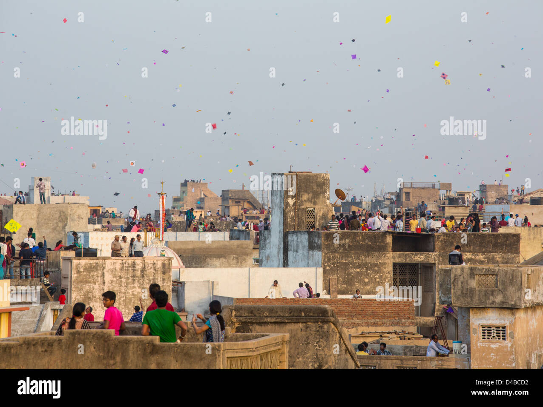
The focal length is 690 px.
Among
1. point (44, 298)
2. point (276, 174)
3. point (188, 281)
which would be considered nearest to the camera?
point (44, 298)

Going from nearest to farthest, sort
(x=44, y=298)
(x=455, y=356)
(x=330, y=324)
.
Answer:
1. (x=330, y=324)
2. (x=455, y=356)
3. (x=44, y=298)

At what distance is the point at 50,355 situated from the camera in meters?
8.80

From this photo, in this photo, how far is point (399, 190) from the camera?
70.8m

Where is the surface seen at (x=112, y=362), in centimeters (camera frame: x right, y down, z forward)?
(-197, 197, 860)

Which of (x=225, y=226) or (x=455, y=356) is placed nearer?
(x=455, y=356)

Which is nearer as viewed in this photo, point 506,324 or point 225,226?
point 506,324

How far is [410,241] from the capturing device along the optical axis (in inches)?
1312

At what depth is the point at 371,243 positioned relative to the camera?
3107 centimetres

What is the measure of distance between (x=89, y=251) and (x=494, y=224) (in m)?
18.6

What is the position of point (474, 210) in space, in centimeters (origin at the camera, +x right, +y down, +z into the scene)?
(1583, 55, 5422)

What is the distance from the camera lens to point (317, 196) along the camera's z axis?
117 feet

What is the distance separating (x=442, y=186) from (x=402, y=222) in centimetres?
4237

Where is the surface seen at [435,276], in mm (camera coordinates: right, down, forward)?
(7259, 3234, 30734)

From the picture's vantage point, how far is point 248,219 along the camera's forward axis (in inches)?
2850

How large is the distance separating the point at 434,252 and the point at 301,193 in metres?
7.87

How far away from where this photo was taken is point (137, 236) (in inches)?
1067

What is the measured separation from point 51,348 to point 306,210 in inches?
1073

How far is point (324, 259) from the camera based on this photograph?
31.2 m

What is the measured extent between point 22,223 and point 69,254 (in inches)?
464

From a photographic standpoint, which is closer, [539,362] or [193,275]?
[539,362]

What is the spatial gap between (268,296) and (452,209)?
1236 inches

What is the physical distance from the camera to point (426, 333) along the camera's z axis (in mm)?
26409
